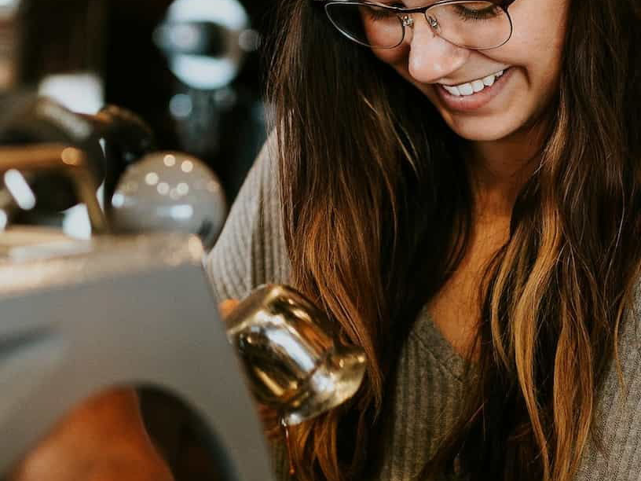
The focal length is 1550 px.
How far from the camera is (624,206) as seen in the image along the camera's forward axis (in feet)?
4.02

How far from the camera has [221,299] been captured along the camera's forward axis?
1386 millimetres

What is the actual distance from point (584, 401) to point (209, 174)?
0.40 meters

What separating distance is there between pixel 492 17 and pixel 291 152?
0.87 feet

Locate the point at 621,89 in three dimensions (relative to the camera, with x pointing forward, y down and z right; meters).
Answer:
(1.21, -0.12, 0.24)

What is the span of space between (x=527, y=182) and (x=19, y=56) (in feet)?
5.46

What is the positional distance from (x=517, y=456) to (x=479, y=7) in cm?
36

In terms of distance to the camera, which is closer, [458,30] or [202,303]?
[202,303]

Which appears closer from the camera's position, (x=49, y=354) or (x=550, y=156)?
(x=49, y=354)

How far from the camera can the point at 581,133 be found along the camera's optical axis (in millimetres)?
1208

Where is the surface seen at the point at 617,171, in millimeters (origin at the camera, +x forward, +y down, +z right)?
(1211, -54, 235)

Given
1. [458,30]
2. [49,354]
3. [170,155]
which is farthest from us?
[458,30]

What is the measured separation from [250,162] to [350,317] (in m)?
1.46

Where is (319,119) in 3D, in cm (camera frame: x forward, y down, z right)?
(133, -10, 0)

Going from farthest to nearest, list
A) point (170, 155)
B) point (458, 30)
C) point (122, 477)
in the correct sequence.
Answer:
point (458, 30) > point (170, 155) > point (122, 477)

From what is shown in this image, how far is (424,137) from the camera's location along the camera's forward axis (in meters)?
1.36

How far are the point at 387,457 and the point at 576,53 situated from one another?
39 cm

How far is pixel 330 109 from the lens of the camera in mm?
1334

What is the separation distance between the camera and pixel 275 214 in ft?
4.67

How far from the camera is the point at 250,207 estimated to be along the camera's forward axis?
56.8 inches

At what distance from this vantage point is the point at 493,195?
1.38m

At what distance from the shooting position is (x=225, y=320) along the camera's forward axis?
0.71m

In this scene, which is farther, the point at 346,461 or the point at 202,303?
the point at 346,461
